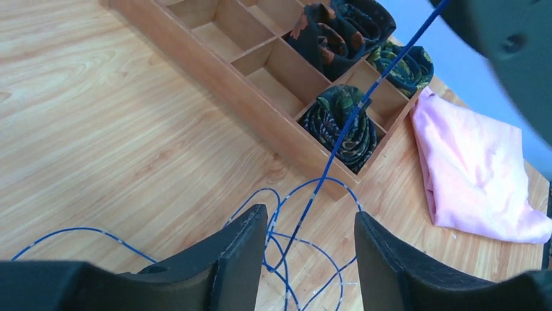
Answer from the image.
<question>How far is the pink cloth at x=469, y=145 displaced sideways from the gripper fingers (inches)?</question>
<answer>8.9 in to the right</answer>
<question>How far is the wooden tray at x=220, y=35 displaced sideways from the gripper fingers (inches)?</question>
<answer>4.6 in to the left</answer>
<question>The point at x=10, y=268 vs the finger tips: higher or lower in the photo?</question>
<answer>lower</answer>
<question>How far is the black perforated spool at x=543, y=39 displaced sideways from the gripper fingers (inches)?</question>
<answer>3.1 in to the right</answer>
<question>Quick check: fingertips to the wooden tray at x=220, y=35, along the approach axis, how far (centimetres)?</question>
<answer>29.0 cm</answer>
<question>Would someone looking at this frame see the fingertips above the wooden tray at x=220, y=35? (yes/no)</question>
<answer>no</answer>
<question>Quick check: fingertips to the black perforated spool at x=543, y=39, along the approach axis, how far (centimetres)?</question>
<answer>2.3 cm</answer>
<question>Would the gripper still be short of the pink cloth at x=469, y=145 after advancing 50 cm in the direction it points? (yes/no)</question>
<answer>no</answer>
